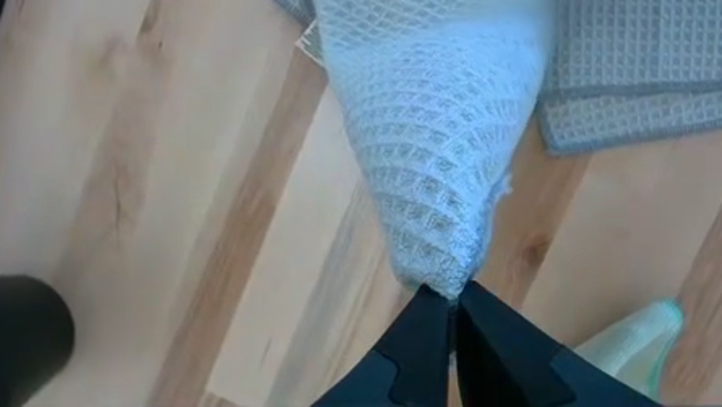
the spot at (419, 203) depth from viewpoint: 11 centimeters.
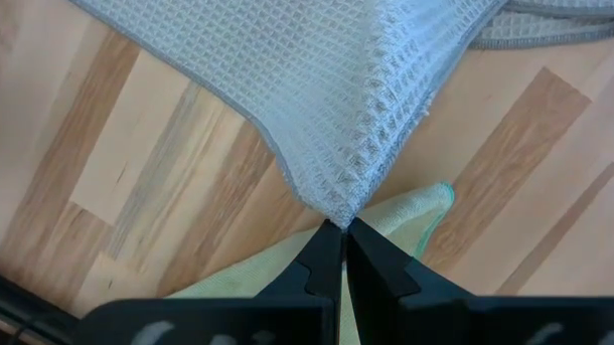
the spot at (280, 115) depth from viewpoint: 24 centimeters.
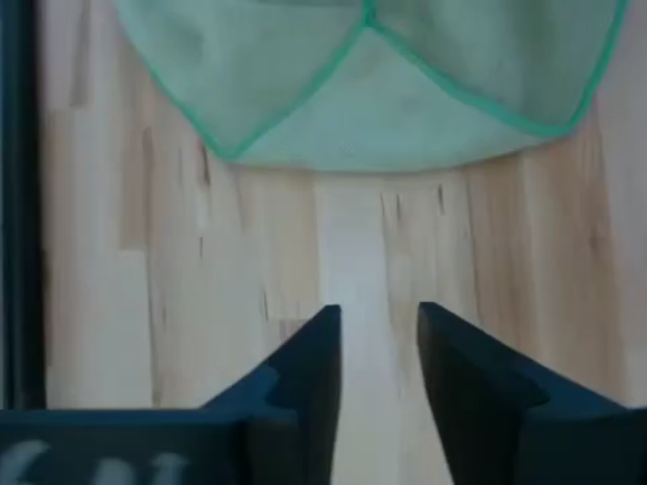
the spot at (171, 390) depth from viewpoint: 31 centimeters.
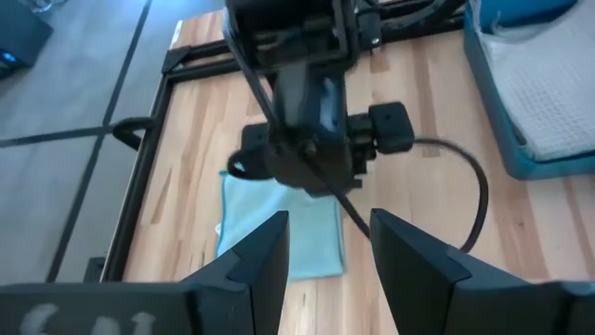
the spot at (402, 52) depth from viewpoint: 49 centimeters.
